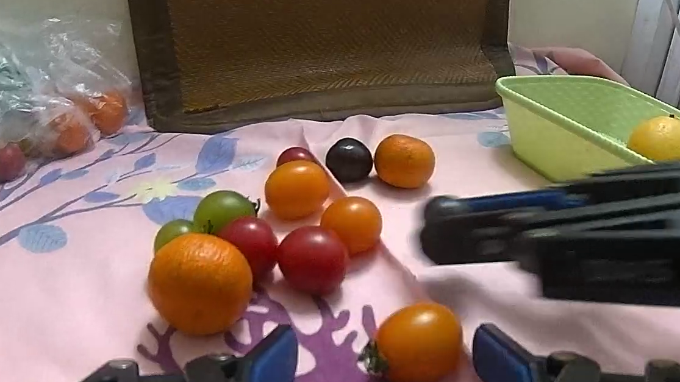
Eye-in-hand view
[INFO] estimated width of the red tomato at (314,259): 29 mm
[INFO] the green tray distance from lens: 252 mm
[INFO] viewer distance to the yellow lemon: 267 mm
